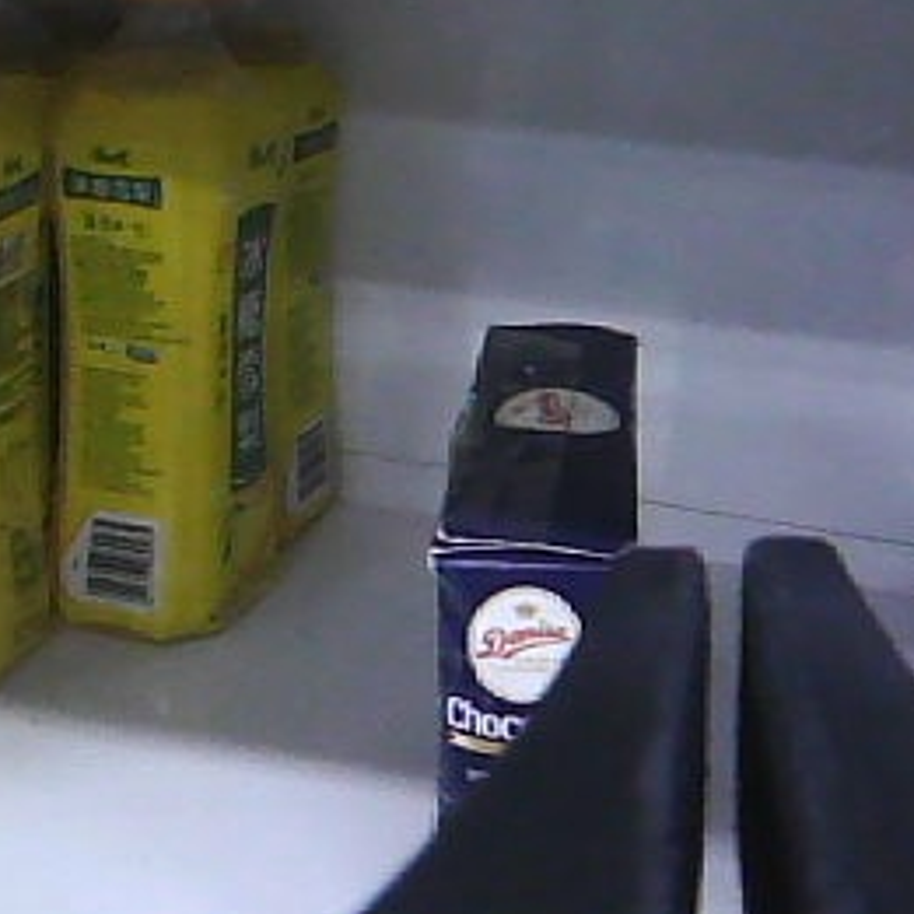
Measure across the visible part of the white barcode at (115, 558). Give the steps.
Real size ≈ 2.7 cm
Endpoints: (111, 600), (121, 517)
Size in pixels = √((121 - 111)² + (600 - 517)²) = 84 px
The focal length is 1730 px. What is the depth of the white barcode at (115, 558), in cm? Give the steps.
Distance from the camera = focal length · real size / size in pixels = 1730 · 2.7 / 84 = 55.6 cm
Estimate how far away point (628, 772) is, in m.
0.09
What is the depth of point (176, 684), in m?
0.53
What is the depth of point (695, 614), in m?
0.10
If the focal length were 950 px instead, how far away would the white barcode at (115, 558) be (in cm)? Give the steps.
Distance from the camera = focal length · real size / size in pixels = 950 · 2.7 / 84 = 30.5 cm
